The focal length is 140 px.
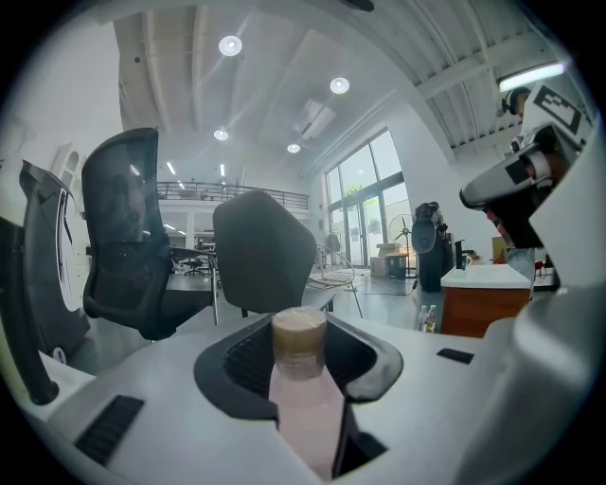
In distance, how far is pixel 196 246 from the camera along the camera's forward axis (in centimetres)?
471.6

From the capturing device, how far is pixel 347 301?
180.5 cm

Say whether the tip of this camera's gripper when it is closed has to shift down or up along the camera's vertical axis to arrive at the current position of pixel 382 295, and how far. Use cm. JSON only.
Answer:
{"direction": "down", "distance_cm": 69.7}

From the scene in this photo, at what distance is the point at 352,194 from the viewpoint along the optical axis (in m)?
4.98

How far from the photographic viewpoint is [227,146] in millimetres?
5300

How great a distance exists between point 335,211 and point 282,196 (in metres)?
2.69

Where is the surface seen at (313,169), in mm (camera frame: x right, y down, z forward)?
(595, -3670, 6560)

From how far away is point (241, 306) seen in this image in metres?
0.52

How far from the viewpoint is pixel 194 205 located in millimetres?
4657

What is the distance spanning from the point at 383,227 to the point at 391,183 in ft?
4.40

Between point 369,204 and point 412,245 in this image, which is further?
point 369,204

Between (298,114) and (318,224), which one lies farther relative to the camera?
(318,224)

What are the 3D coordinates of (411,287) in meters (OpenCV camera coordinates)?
(1.818, 0.732, 1.980)

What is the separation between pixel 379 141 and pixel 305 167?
378.7 cm

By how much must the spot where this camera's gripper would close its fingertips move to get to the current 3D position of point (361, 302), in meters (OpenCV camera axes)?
(0.748, 0.702, 1.559)

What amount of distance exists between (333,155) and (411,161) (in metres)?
3.44

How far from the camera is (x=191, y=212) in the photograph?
15.148ft

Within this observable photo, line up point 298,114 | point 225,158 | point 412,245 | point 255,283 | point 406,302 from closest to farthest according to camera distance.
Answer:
point 255,283 < point 406,302 < point 412,245 < point 298,114 < point 225,158

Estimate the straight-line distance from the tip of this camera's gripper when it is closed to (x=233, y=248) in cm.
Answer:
44.2

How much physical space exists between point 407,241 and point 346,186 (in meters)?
3.42

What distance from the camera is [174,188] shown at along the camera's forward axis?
15.501 feet

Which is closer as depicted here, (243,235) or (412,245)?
(243,235)

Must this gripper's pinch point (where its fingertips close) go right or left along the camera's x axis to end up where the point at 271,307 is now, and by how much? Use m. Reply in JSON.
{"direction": "left", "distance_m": 0.108}

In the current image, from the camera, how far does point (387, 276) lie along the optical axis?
3004mm

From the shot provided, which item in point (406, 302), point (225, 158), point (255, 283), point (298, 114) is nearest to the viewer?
point (255, 283)

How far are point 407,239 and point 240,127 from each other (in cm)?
708.6

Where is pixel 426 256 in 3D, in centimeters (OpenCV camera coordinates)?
(174.8, 17.9, 162.8)
